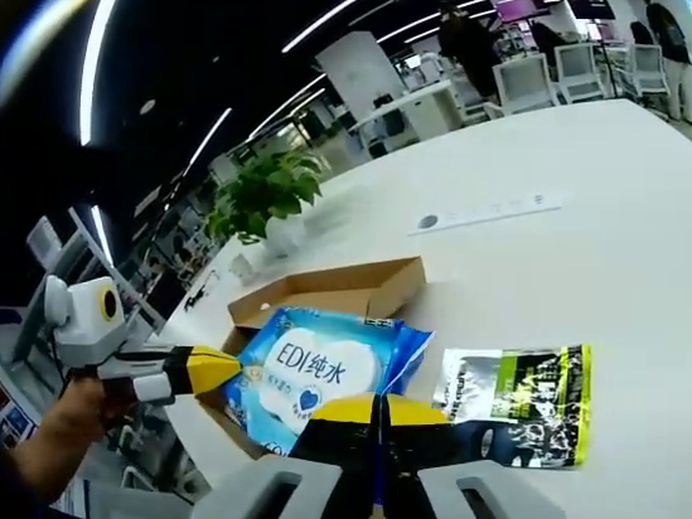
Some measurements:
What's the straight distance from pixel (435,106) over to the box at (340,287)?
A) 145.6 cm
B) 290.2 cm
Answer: B
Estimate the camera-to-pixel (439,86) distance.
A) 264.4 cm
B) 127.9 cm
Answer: A
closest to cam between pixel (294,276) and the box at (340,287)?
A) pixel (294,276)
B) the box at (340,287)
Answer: B
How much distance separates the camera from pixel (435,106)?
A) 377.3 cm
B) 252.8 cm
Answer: B
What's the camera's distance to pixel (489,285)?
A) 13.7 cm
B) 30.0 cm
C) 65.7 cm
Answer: B
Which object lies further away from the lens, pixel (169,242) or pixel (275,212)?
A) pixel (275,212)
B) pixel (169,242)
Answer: B
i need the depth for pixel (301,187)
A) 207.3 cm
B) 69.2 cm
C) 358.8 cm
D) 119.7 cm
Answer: B
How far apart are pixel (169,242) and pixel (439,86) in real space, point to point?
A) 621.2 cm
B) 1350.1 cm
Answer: A
